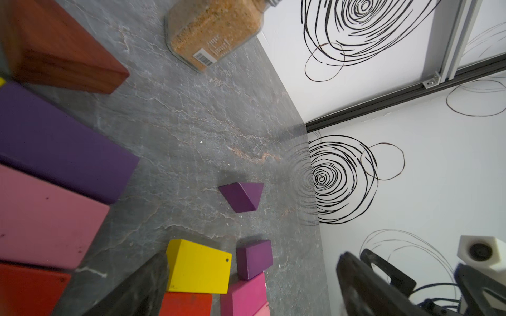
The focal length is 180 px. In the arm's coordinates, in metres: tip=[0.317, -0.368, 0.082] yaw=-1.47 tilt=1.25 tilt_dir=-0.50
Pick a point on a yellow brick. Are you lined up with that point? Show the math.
Yellow brick: pixel (198, 267)
Spot straight below the gripper: (177, 257)
Offset right in the image ≈ 0.021 m
Offset up in the image ≈ -0.007 m
Image right, in the arm's axes = (cos(yaw), sin(yaw)) = (cos(-1.47), sin(-1.47)) = (0.101, -0.995)
Image up, in the arm's axes = (-sin(yaw), cos(yaw)) = (0.995, 0.101)
Move = offset right * image right + offset up * image up = 0.021 * (0.101, -0.995) + (-0.007) * (0.995, 0.101) = (-0.005, -0.022) m
New position = tip + move = (0.317, -0.368) + (-0.005, -0.022) = (0.312, -0.390) m
Distance to move = sqrt((-0.005)^2 + (-0.022)^2) = 0.023 m
Lined up (within 0.02 m)? 0.023 >= 0.02, so no
